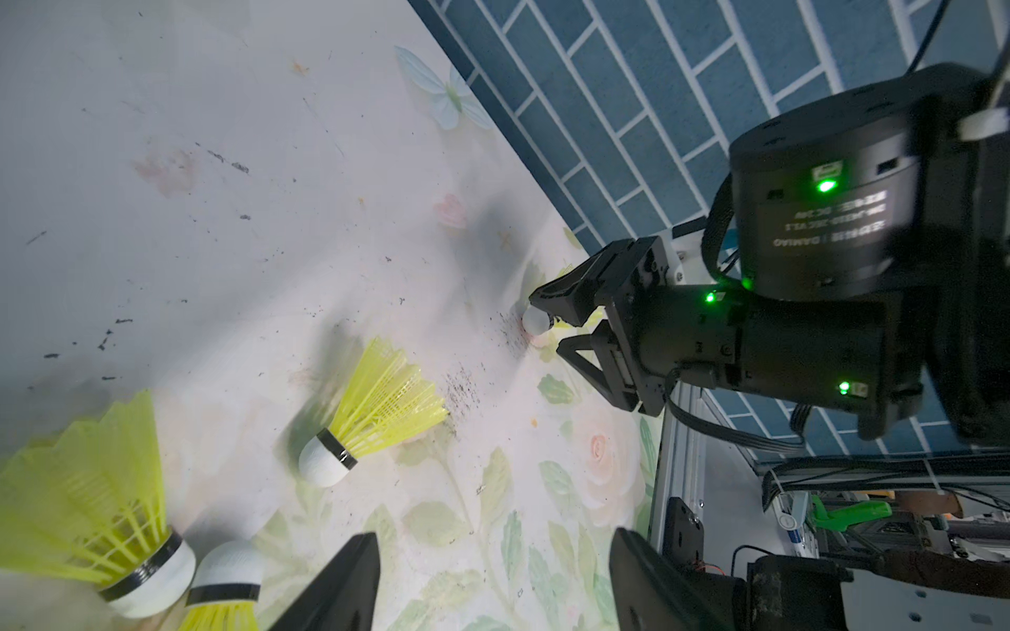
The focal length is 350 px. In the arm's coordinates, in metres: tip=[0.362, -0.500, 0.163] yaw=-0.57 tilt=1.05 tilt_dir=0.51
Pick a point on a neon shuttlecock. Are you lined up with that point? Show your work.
Neon shuttlecock: at (86, 527)
Spot straight below the gripper: (330, 518)
Offset right in the image: about -0.092 m
Offset up in the image: about 0.001 m
Image right, in the arm's axes = (cos(yaw), sin(yaw)) = (cos(-0.57), sin(-0.57)) = (0.842, -0.540)
Image up, in the arm's axes = (-sin(yaw), cos(yaw)) = (0.540, 0.842)
Move = offset right * image right + offset up * image up = -0.092 * (0.842, -0.540) + 0.001 * (0.540, 0.842) = (-0.077, 0.051) m
Target = tip + move = (0.362, -0.500) + (-0.077, 0.051) = (0.285, -0.449) m
Length of the move = sqrt((-0.077)^2 + 0.051^2) = 0.092 m
Lined up (within 0.02 m)? 0.092 >= 0.02, so no
